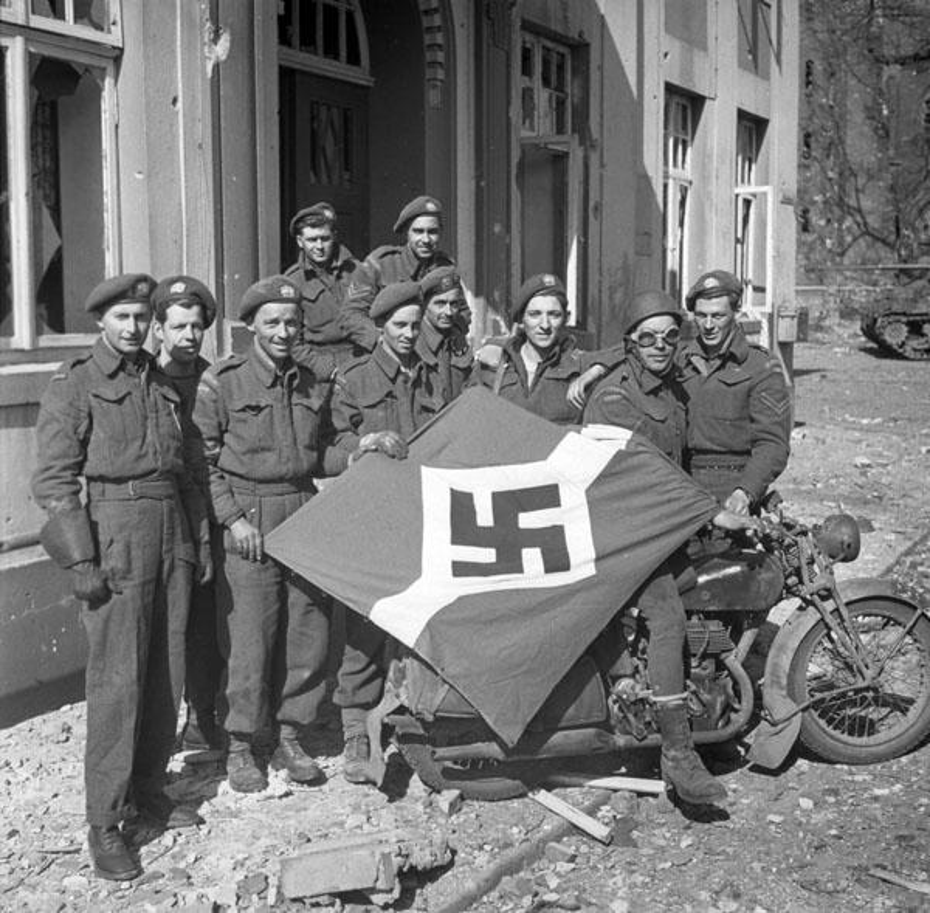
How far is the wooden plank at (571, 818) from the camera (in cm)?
440.6
